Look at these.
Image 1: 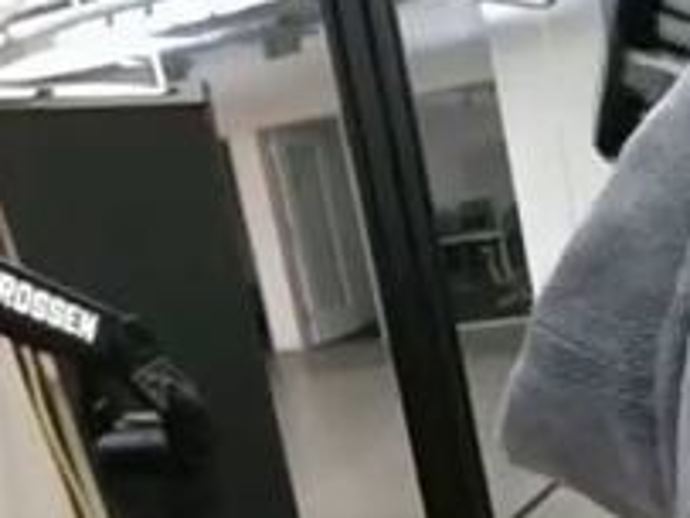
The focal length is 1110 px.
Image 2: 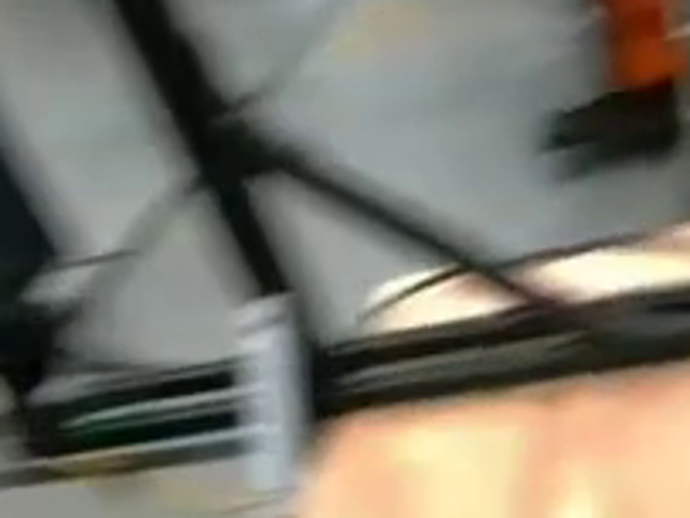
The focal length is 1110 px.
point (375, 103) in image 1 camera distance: 0.68 metres
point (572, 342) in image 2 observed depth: 0.78 metres
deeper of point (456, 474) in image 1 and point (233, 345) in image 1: point (233, 345) in image 1
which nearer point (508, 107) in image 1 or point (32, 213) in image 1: point (32, 213) in image 1
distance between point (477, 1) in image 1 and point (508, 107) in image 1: 0.55 metres
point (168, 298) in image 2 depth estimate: 3.13 metres
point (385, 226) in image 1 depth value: 0.69 metres
